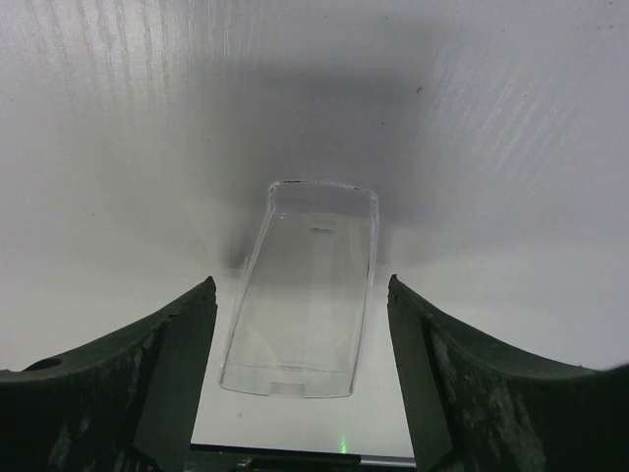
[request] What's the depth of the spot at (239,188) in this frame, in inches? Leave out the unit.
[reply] 5.1
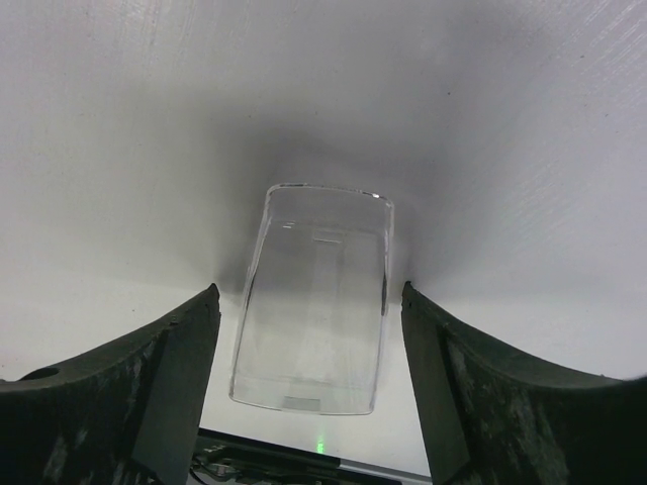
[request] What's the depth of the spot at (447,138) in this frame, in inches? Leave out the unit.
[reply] 3.9
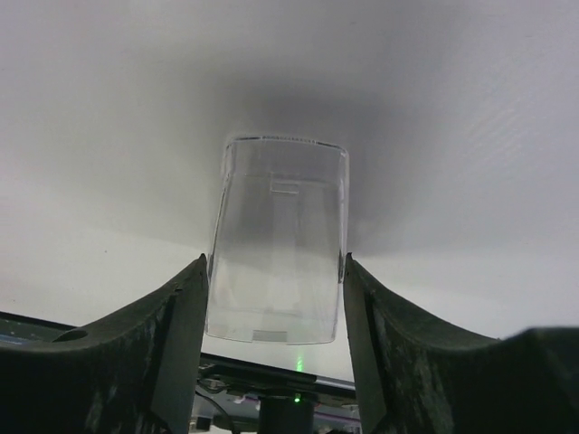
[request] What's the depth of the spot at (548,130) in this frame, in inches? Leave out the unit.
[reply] 3.7
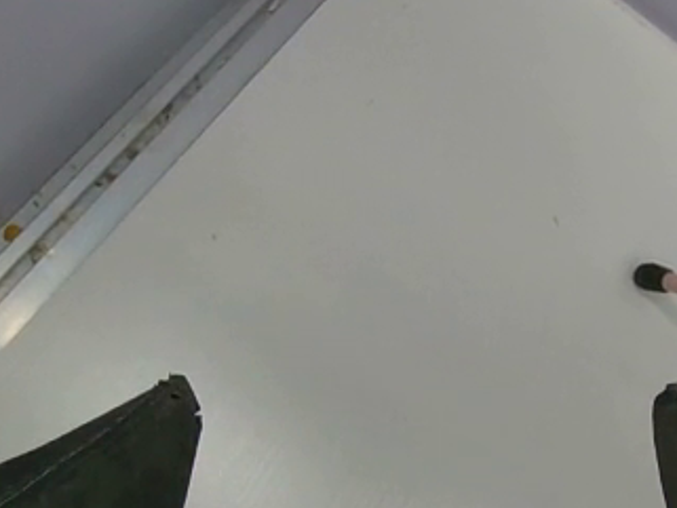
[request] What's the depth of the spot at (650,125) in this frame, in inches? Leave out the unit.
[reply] 24.7
